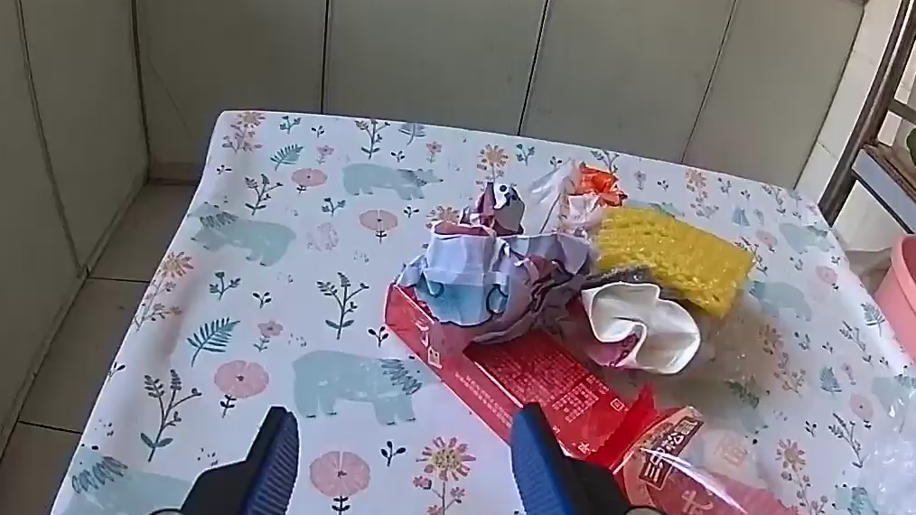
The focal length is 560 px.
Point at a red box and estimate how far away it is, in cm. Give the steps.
Position in the image: (529, 369)
Opposite edges: (485, 422), (535, 329)
Size in pixels = √((535 - 485)² + (422 - 329)²) = 106 px
Actual size ≈ 4.5 cm
Distance = focal length × actual size / size in pixels = 560 × 4.5 / 106 = 23.8 cm
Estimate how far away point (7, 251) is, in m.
0.61
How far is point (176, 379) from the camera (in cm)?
22.2
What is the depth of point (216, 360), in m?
0.23
